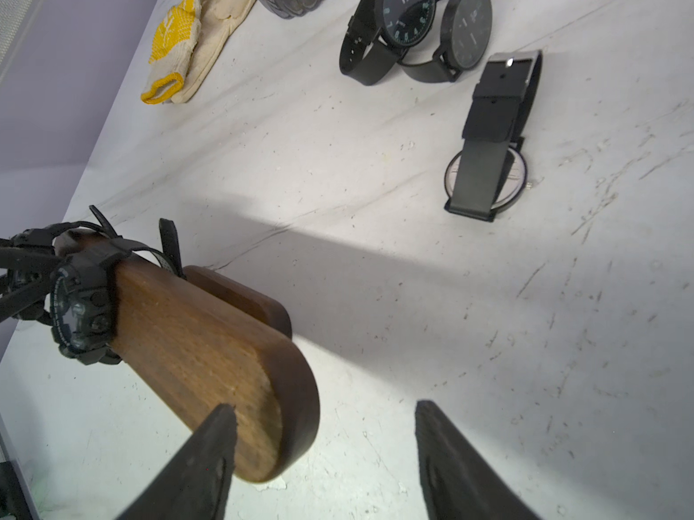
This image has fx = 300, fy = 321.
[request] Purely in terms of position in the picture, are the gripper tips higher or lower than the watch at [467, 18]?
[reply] lower
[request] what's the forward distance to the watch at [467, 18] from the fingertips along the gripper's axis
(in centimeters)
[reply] 14.5cm
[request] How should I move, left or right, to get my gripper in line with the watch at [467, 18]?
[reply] right
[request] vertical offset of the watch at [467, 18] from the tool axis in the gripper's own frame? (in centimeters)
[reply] up: 12.1cm
